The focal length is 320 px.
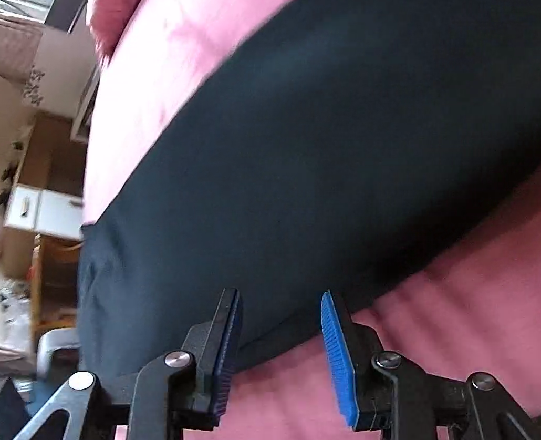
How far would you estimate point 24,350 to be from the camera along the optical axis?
1.056 meters

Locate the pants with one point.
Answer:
(360,108)

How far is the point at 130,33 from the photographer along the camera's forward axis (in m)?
0.752

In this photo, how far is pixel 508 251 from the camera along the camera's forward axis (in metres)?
0.094

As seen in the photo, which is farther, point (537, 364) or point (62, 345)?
point (62, 345)

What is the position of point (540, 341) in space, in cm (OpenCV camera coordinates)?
(9.4, 4.4, 7.7)

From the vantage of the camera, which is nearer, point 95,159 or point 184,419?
point 184,419

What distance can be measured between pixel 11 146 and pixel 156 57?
2269 mm

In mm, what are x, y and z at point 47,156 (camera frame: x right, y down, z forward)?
(-1681, -463, 1971)

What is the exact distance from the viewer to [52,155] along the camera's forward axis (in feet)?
6.611

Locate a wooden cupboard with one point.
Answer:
(34, 207)

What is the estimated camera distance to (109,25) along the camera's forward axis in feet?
2.941

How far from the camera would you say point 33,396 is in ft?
3.299

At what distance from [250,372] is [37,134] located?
246.5 cm

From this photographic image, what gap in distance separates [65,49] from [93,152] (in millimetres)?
1400

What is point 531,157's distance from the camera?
9.0cm

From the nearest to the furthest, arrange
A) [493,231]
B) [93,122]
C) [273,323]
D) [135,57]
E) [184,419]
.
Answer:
[184,419] → [493,231] → [273,323] → [135,57] → [93,122]

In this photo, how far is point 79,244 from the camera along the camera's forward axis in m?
1.561

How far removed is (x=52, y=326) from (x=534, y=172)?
1.569 metres
